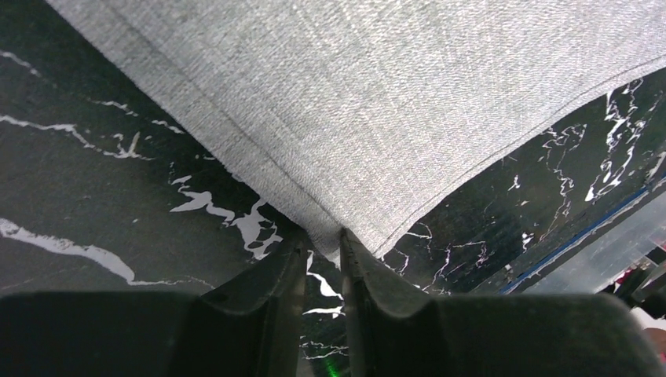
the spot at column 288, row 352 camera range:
93 millimetres
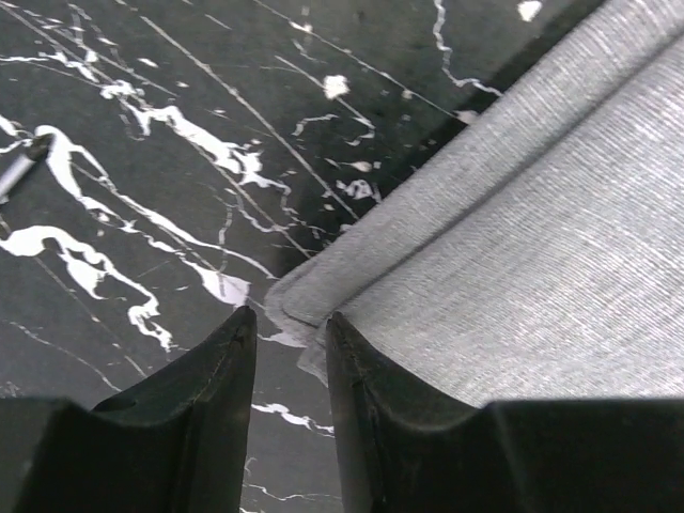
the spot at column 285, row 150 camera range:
137 millimetres
